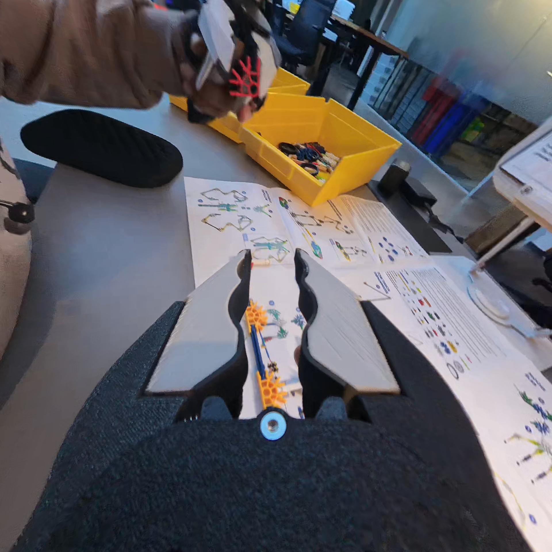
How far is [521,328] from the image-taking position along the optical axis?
0.392m

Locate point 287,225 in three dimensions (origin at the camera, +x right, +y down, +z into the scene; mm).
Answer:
(18, -80, 368)

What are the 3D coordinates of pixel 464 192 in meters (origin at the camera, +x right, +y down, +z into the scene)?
(2.840, -1.263, 3.491)

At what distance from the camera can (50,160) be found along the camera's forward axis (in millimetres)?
296

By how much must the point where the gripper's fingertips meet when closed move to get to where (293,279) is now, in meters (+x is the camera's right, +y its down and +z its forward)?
(0.022, 0.019, 0.151)

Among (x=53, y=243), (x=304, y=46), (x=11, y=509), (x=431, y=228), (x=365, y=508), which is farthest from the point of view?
(x=304, y=46)

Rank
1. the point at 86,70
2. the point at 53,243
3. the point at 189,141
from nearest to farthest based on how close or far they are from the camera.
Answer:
the point at 53,243 → the point at 86,70 → the point at 189,141

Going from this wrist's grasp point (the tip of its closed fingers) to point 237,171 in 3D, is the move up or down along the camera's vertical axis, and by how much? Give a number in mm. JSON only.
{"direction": "up", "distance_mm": 177}

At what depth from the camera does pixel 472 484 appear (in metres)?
0.046

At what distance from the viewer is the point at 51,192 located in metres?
0.265

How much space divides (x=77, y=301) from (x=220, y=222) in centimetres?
18.4

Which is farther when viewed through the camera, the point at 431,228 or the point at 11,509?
the point at 431,228

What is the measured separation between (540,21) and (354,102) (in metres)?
2.367

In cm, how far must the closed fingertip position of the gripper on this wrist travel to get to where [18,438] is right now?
19.8

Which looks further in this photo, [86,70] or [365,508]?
[86,70]

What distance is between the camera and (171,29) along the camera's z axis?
0.780ft

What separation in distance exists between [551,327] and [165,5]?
362.3cm

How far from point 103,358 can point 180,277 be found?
0.099 meters

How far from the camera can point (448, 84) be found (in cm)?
385.9

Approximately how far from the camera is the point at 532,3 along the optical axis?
2.900 m

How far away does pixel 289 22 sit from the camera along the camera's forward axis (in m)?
3.220

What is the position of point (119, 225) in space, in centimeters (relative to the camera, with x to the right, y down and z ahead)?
(-18.0, -5.8, 26.8)

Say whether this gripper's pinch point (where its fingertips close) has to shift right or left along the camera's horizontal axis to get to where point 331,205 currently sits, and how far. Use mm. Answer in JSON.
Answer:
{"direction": "right", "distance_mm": 110}

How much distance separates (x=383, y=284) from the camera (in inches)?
14.03

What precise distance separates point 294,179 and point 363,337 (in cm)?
38.1

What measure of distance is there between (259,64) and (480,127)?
230.19 inches
